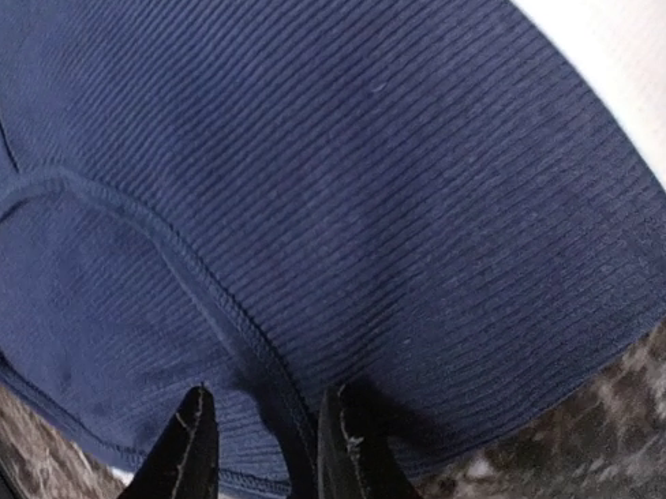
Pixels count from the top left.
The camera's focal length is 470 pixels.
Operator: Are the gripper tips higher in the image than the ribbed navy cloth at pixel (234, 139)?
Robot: No.
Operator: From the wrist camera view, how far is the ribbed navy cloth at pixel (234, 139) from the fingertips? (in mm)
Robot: Distance is 63 mm.
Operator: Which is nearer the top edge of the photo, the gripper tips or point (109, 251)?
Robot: Point (109, 251) is closer to the top edge than the gripper tips.
